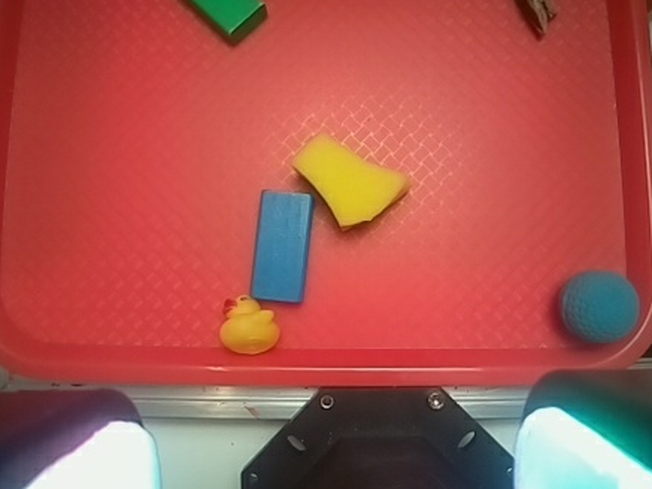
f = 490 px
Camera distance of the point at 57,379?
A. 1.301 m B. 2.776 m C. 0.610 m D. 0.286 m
D
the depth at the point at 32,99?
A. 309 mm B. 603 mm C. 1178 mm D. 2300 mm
A
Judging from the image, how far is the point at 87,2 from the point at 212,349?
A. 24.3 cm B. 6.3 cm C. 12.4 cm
A
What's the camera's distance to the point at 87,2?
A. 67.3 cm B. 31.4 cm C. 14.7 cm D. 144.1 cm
B
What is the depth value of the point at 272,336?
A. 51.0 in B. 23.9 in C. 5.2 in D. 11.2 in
D
